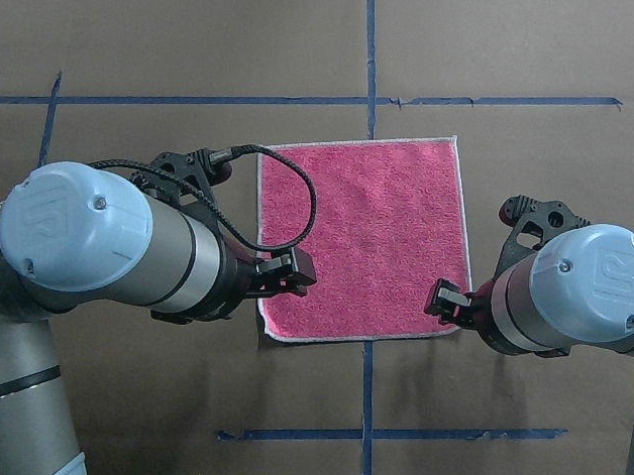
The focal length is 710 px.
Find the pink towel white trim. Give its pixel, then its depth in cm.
(389, 224), 83.7 cm
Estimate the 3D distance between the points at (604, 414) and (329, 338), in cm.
31.1
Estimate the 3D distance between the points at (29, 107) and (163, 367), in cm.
38.0
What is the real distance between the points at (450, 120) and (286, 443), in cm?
42.7
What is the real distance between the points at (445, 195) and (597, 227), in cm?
38.8
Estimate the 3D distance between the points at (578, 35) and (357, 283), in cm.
44.3
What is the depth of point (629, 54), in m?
0.930
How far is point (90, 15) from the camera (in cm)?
93.7
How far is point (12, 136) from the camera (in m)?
0.879
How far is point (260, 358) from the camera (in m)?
0.786
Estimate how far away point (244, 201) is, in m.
0.851
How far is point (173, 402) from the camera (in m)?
0.766
